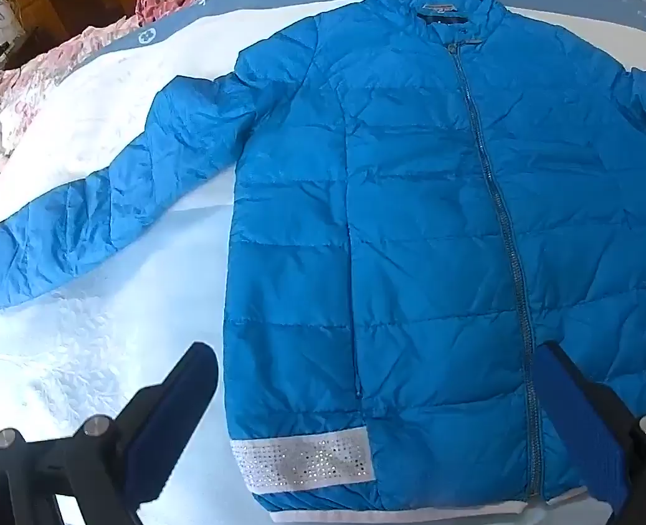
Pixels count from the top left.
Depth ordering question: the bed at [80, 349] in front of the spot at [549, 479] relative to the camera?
No

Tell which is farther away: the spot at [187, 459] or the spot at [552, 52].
The spot at [552, 52]

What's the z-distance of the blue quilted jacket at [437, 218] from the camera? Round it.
11 in

